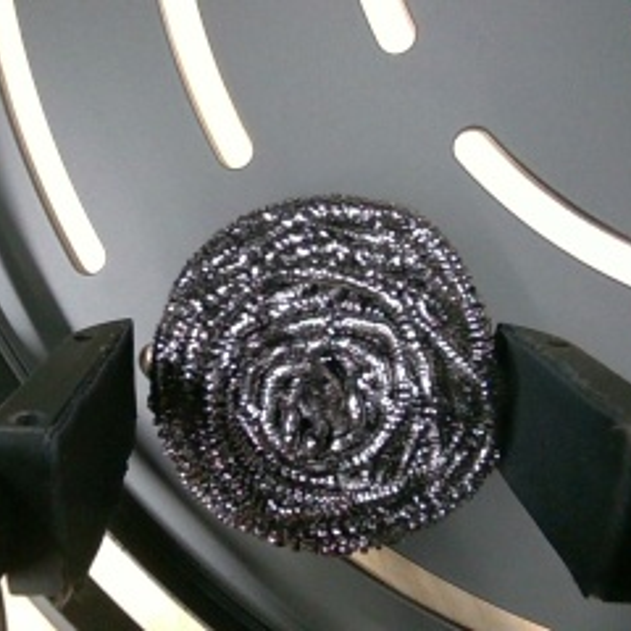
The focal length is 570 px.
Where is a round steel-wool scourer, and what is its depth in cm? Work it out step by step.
Pixel: (322, 366)
Endpoints: (323, 198), (323, 553)
Span in pixels = 553 - 198 = 355 px
Actual span ≈ 4.7 cm
Depth = focal length × actual span / span in pixels = 570 × 4.7 / 355 = 7.5 cm
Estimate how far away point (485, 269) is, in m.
0.116
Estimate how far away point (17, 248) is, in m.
0.130
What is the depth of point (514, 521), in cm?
12.0
